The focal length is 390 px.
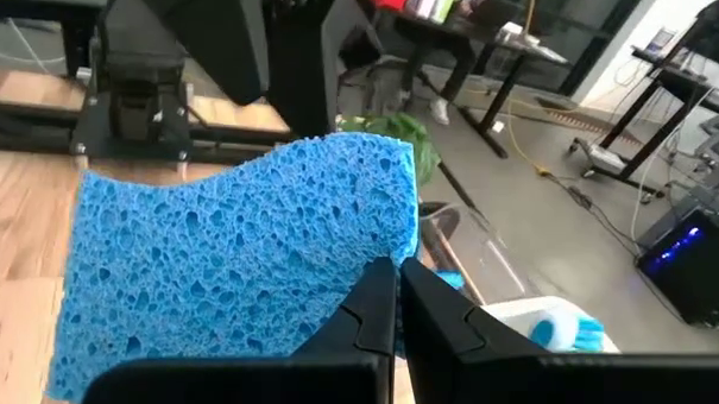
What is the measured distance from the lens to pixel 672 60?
9.505 ft

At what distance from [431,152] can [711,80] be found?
3.40 meters

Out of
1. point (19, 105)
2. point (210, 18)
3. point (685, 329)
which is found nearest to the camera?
point (210, 18)

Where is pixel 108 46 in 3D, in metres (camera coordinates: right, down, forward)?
(-0.253, -0.156, 0.389)

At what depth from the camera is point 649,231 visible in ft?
8.55

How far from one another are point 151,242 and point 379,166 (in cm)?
7.3

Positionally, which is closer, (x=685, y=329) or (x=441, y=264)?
(x=441, y=264)

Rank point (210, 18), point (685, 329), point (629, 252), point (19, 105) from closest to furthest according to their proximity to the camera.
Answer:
point (210, 18) < point (19, 105) < point (685, 329) < point (629, 252)

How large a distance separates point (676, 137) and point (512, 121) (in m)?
1.38

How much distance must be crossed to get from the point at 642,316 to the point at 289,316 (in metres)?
2.52

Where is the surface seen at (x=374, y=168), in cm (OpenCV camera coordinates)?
(0.5, -1.0, 11.5)

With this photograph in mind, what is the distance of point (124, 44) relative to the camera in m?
0.40

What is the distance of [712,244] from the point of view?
2.06 meters

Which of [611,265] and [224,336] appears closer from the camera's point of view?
[224,336]

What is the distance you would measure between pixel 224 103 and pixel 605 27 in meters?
4.65

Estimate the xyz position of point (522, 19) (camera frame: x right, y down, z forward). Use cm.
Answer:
(120.2, -134.6, 281.6)

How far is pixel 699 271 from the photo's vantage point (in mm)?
2094

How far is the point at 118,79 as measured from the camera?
0.42 metres

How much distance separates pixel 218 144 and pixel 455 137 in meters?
2.62

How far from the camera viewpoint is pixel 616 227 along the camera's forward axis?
8.823 feet

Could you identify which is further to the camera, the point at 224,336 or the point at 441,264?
the point at 441,264

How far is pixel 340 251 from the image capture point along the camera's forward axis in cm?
11.2

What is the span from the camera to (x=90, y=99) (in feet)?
1.66
